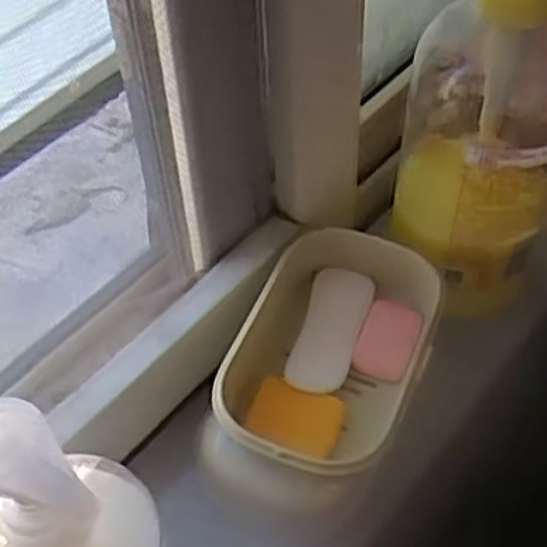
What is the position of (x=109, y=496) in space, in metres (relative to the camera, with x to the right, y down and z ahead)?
(-0.066, 0.090, 0.333)

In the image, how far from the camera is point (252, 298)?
1.468 feet

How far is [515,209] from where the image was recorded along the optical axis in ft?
1.381

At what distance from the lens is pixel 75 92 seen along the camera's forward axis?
2.386ft

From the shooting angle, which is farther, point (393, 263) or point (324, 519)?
point (393, 263)

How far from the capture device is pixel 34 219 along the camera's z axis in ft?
1.970

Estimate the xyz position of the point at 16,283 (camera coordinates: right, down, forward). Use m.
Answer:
(-0.178, 0.007, 0.561)

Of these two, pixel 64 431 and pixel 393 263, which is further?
pixel 393 263

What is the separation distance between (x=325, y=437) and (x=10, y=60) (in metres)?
0.540

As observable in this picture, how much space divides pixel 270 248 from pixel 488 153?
0.125 m

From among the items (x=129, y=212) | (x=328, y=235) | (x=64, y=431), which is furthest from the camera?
(x=129, y=212)

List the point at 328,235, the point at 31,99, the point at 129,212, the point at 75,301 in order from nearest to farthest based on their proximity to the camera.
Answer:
the point at 328,235 < the point at 75,301 < the point at 129,212 < the point at 31,99

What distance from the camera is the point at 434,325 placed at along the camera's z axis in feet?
1.341

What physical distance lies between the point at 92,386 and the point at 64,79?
0.419 metres

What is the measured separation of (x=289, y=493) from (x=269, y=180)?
171 mm

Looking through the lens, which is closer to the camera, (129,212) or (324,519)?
(324,519)

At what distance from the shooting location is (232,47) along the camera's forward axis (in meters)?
0.381

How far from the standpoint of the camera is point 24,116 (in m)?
0.738

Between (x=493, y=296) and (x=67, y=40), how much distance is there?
484mm

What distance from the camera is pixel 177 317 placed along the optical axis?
1.401 feet

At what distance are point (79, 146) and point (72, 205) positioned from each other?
0.267 ft

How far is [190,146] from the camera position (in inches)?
15.09

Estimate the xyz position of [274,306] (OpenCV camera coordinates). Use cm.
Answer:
(0.1, 1.7, 43.7)
